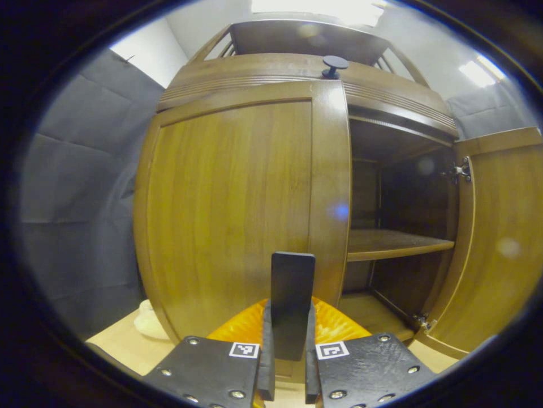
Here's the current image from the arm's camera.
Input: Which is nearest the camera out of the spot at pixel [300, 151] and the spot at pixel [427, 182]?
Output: The spot at pixel [300, 151].
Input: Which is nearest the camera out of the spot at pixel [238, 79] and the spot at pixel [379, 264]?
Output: The spot at pixel [238, 79].
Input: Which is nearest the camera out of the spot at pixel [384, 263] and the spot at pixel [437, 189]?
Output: The spot at pixel [437, 189].
